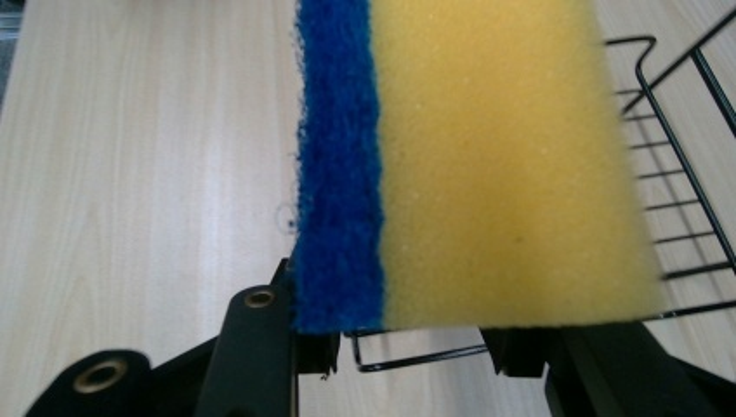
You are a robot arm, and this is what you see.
- Looking at this photo, what's the depth of point (214, 310)?
A) 4.8 centimetres B) 21.4 centimetres C) 10.1 centimetres D) 2.3 centimetres
- B) 21.4 centimetres
- Give me the depth of point (177, 372).
A) 3.1 centimetres B) 6.6 centimetres
- B) 6.6 centimetres
- how far point (195, 315) from point (177, 372)
A) 7.9 centimetres B) 16.3 centimetres
- B) 16.3 centimetres
- Distance, point (51, 141) to point (214, 310)?
A) 29.1 centimetres B) 5.4 centimetres C) 9.4 centimetres D) 16.6 centimetres
- D) 16.6 centimetres
- quick q: point (544, 351) farther from cam than point (167, 86)?
A) Yes B) No
- B) No
